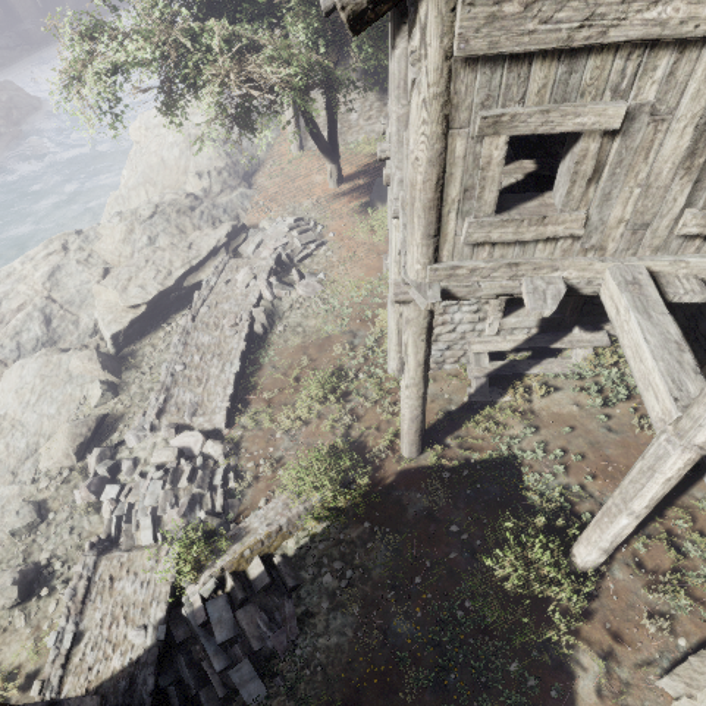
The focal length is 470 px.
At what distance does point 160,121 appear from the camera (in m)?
25.8

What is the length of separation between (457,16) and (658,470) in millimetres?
4611

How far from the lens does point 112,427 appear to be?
12.2 meters

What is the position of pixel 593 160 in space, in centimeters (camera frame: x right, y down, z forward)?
(248, -195, 495)

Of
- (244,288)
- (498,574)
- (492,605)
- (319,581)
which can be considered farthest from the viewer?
(244,288)

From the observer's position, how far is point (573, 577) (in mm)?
6238

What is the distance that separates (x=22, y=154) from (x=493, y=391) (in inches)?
1441

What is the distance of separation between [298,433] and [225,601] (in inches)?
149

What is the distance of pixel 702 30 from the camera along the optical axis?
13.4 ft

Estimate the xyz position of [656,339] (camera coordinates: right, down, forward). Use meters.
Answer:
(3.24, -0.13, 4.93)

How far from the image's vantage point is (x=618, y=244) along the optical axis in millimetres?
5669

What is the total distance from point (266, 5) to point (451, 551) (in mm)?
14026

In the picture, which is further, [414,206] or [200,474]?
[200,474]

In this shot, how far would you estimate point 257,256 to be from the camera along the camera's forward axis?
16572mm

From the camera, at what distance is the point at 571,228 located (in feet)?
18.1

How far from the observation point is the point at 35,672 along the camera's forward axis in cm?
809

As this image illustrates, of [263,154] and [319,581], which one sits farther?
[263,154]

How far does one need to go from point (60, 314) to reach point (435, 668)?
51.5ft

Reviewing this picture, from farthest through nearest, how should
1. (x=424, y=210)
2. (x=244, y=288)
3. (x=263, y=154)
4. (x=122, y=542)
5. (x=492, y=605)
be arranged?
(x=263, y=154) → (x=244, y=288) → (x=122, y=542) → (x=492, y=605) → (x=424, y=210)

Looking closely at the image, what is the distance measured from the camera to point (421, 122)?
4.81 metres

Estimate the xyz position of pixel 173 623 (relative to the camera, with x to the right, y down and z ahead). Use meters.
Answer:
(-3.11, 4.72, 7.87)

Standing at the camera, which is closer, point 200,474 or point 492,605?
point 492,605

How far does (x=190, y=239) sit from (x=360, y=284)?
7178 mm
